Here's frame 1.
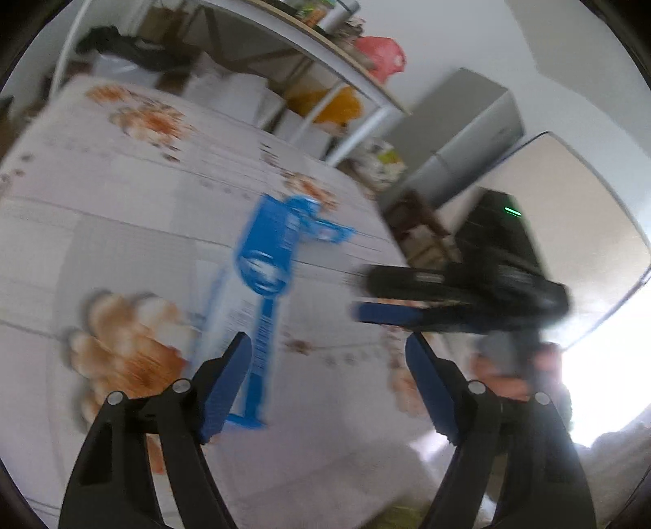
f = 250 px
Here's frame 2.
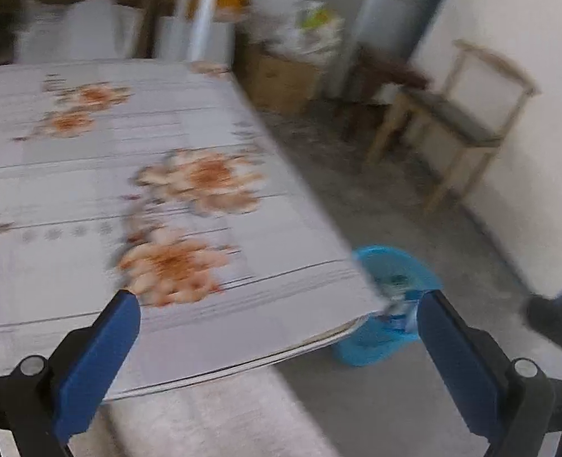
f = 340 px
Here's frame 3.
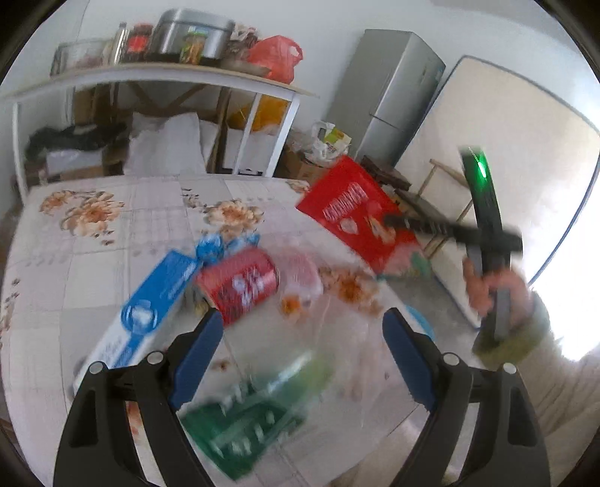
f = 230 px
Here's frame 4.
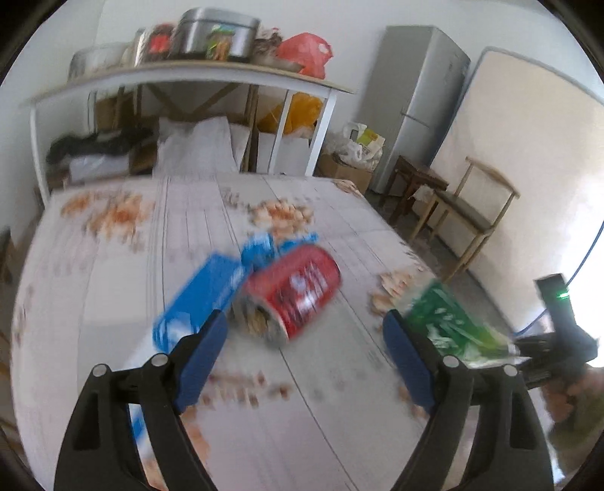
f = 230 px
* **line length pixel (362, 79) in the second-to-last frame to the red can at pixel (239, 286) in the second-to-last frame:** 212 cm
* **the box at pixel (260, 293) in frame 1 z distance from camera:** 16 cm
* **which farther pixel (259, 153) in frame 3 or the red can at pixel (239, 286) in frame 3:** pixel (259, 153) in frame 3
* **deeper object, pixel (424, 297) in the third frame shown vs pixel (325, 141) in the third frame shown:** pixel (325, 141) in the third frame shown
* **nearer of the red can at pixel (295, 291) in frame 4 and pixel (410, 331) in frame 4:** pixel (410, 331) in frame 4
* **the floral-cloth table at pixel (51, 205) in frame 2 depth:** 27 cm
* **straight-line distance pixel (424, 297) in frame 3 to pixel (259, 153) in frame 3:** 149 cm
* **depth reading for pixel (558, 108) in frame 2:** 103 cm
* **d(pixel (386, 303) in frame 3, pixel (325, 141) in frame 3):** 183 cm
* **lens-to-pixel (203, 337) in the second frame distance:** 24 cm
